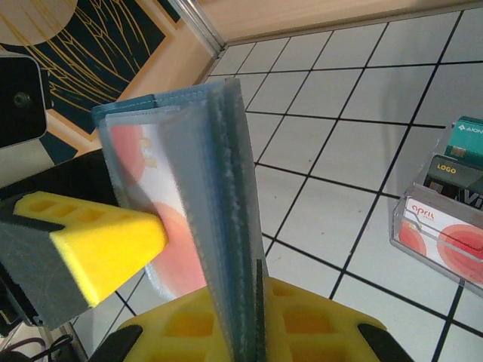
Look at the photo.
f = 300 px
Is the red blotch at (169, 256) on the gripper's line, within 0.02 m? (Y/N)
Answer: N
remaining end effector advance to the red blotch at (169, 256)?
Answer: about 4 cm
